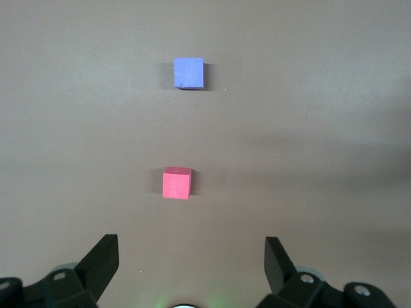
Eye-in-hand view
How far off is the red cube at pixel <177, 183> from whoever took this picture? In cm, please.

About 57.2 centimetres from the camera.

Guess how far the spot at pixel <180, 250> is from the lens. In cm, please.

66.7 centimetres, roughly.

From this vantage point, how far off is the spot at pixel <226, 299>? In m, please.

0.696 metres, roughly.

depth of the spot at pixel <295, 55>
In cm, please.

56.7 centimetres, roughly.

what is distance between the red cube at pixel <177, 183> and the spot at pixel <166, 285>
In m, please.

Straight line: 0.324 metres.

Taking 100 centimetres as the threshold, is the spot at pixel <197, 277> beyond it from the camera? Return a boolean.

False

